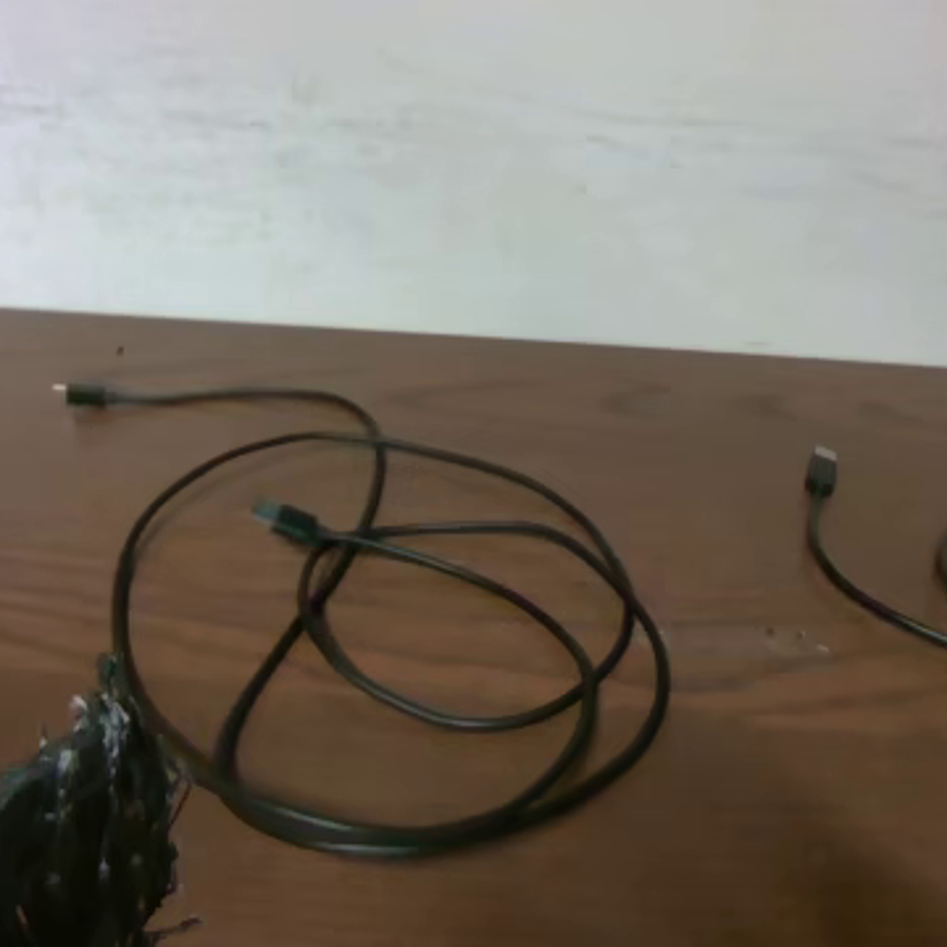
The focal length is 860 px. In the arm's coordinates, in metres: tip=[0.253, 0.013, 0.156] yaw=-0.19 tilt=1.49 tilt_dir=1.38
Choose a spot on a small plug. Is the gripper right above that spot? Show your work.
Small plug: at (824, 461)
Spot straight below the gripper: below the image
Error right in the image ≈ 0.137 m
Error up in the image ≈ 0.350 m
Image right, in the arm's axes = (cos(yaw), sin(yaw)) = (cos(-0.19), sin(-0.19)) = (0.982, -0.189)
Image up, in the arm's axes = (-sin(yaw), cos(yaw)) = (0.189, 0.982)
Move = error right · image right + error up · image up = 0.137 · (0.982, -0.189) + 0.350 · (0.189, 0.982) = (0.201, 0.318) m
New position = tip + move = (0.253, 0.013) + (0.201, 0.318) = (0.454, 0.331) m
Distance to move = √(0.201² + 0.318²) = 0.376 m
Lined up (within 0.02 m)? 0.376 ≥ 0.02, so no
